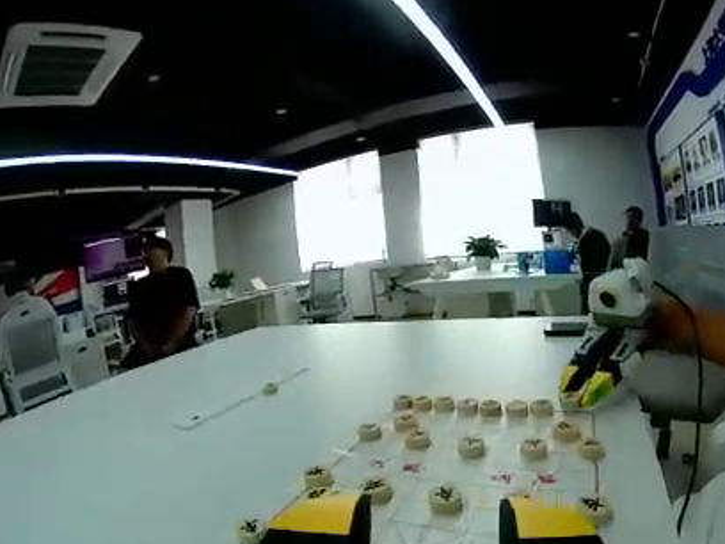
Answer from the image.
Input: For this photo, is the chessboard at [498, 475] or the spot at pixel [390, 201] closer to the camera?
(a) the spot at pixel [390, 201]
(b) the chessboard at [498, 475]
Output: (b) the chessboard at [498, 475]
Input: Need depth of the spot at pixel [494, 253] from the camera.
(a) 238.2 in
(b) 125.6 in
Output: (b) 125.6 in
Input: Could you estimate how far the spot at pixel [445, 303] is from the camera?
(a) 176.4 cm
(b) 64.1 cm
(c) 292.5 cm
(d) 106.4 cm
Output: (c) 292.5 cm
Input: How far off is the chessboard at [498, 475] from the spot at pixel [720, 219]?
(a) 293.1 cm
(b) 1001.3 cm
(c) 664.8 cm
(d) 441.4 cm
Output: (a) 293.1 cm
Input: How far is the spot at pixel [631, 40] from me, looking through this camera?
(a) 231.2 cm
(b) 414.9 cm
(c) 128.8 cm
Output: (a) 231.2 cm
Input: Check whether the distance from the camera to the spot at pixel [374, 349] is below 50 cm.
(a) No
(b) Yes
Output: (a) No
